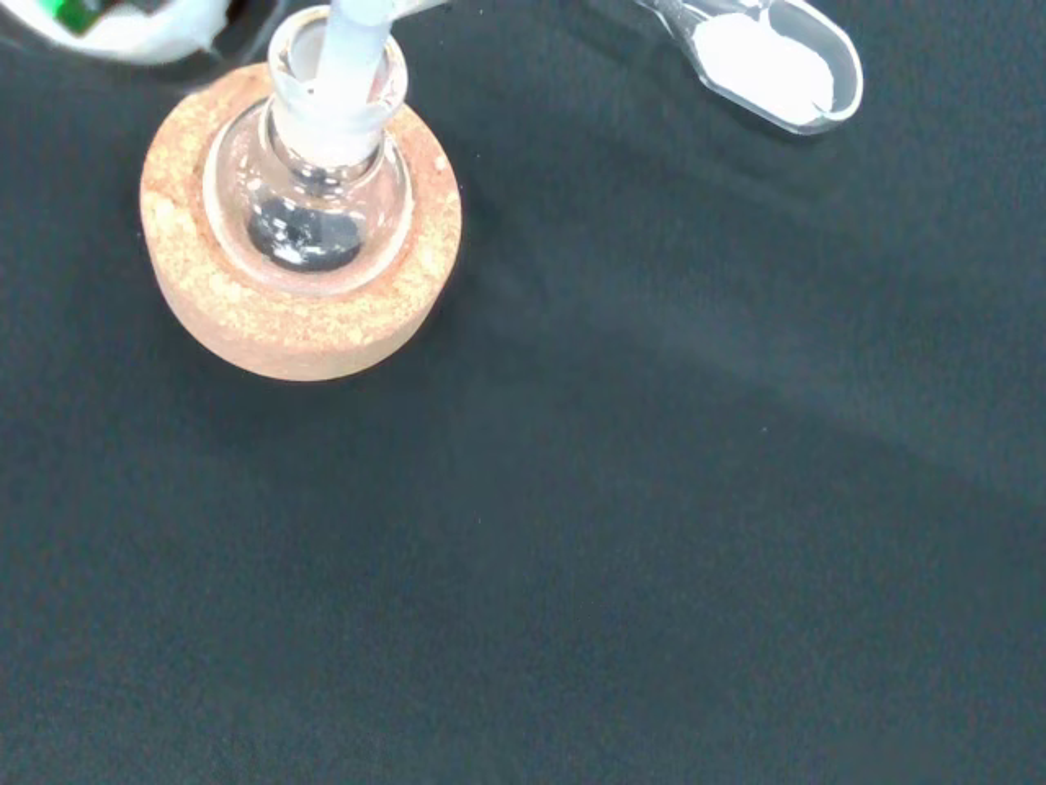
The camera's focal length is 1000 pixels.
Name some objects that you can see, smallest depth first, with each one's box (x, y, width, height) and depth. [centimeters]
round glass flask: [203, 7, 210, 289]; 22.8 cm
cork ring stand: [141, 65, 320, 316]; 24.1 cm
clear plastic scoop: [636, 0, 227, 134]; 32.7 cm

